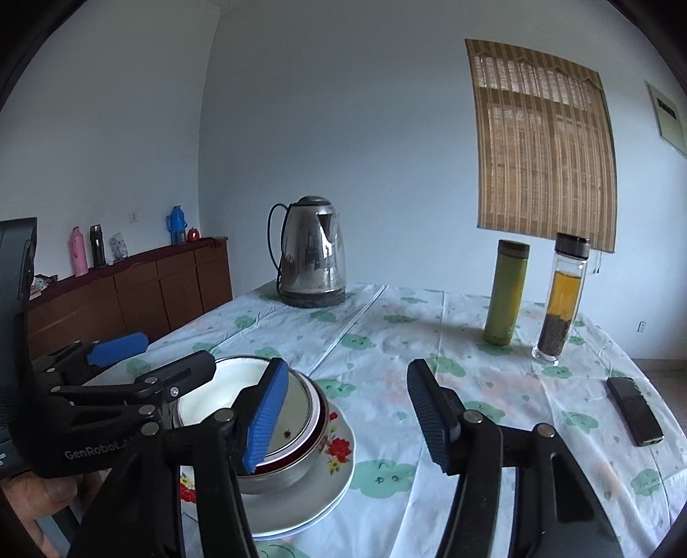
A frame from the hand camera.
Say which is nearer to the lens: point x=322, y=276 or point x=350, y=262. point x=322, y=276
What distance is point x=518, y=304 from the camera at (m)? approximately 0.39 m
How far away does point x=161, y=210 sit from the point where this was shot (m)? approximately 1.95 m
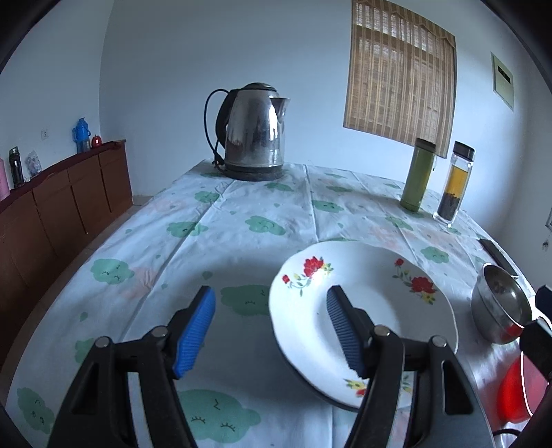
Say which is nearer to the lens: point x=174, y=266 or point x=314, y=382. point x=314, y=382
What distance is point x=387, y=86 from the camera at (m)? approximately 1.27 m
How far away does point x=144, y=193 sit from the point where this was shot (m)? approximately 2.02 m
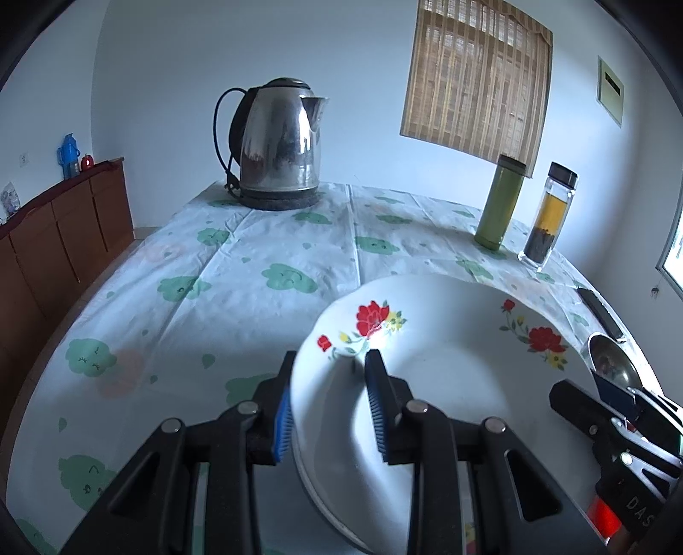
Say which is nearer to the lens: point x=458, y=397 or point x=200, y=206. point x=458, y=397
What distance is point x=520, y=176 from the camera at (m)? approximately 0.35 m
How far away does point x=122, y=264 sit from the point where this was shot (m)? approximately 0.27 m
